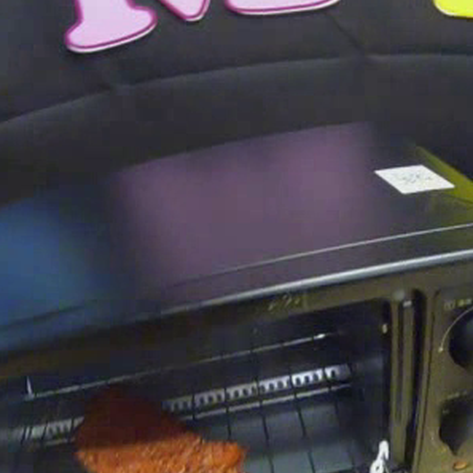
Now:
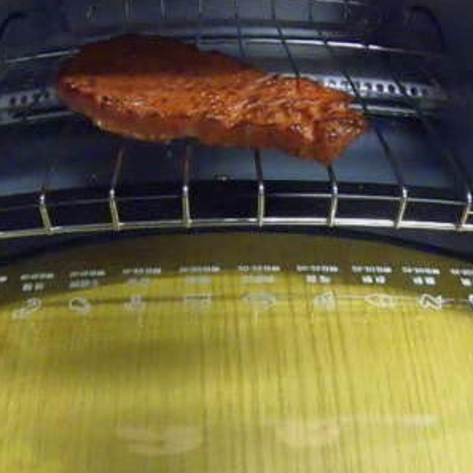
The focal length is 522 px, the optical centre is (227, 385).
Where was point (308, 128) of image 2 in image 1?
out of view
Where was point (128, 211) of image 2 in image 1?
out of view
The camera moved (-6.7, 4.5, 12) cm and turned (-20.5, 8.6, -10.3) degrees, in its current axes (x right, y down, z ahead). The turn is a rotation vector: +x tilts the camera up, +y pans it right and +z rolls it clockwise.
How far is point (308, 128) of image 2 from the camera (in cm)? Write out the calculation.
Match in image 1: out of view, so can't triangulate
Depth ≈ 12.8 cm
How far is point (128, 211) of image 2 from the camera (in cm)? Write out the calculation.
Match in image 1: out of view, so can't triangulate
Depth ≈ 16.8 cm
